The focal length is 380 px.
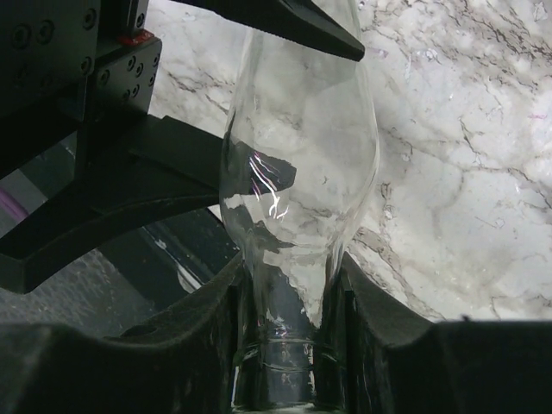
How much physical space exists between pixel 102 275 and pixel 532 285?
40.0 cm

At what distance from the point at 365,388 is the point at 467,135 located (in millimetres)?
235

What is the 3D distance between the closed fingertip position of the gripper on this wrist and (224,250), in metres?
0.210

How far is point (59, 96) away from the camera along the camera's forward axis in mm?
140

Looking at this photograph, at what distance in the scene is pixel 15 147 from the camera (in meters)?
0.136

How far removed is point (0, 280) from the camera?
12.6 cm

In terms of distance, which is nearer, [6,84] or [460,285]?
[6,84]

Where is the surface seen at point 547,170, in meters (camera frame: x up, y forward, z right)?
(0.025, 0.240, 0.187)

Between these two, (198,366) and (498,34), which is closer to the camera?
(198,366)

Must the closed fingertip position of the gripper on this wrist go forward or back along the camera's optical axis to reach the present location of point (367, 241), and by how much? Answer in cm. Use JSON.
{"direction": "forward", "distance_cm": 14.9}

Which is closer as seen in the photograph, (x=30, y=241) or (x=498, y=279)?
(x=30, y=241)

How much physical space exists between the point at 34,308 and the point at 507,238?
50.4cm

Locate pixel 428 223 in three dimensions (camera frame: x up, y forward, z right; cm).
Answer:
(-1.3, 27.7, 11.7)

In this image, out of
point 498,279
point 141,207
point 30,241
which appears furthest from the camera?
point 498,279

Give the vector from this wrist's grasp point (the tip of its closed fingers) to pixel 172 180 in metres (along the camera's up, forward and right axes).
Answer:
(0.031, 0.013, -0.052)

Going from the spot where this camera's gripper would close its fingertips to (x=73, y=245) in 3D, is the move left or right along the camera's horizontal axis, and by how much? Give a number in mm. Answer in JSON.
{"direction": "left", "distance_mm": 79}

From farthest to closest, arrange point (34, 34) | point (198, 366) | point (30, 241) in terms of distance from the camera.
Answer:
1. point (30, 241)
2. point (34, 34)
3. point (198, 366)

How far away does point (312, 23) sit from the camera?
0.402 feet

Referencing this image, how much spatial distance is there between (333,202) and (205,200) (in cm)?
6.8

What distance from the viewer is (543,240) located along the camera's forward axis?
0.818ft

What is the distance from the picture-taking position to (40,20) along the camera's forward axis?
0.325ft

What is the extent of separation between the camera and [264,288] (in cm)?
11.1

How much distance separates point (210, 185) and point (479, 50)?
0.206 meters

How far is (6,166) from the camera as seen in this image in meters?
0.135

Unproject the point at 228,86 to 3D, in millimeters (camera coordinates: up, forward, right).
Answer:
(99, 314, -39)

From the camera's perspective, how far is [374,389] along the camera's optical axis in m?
0.061

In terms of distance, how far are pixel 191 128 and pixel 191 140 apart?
0.42 inches
